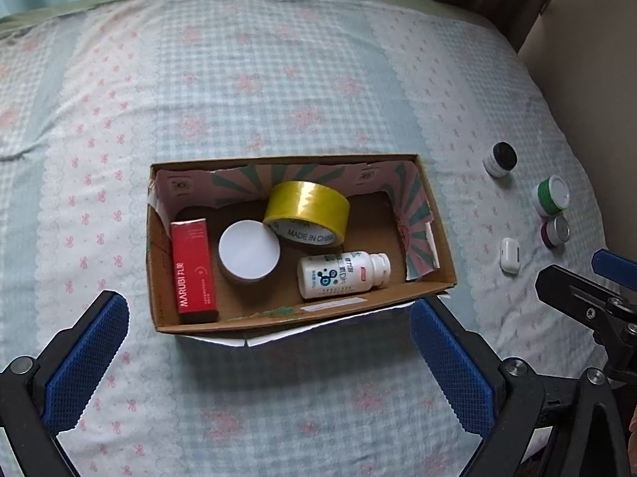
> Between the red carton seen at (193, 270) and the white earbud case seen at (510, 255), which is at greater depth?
the white earbud case
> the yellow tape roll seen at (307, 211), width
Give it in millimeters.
90 mm
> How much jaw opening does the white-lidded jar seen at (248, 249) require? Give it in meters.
0.069 m
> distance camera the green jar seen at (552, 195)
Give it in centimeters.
45.3 cm
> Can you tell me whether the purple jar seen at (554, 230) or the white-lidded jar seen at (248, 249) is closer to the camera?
the white-lidded jar
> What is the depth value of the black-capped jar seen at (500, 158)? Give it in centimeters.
47.8 cm
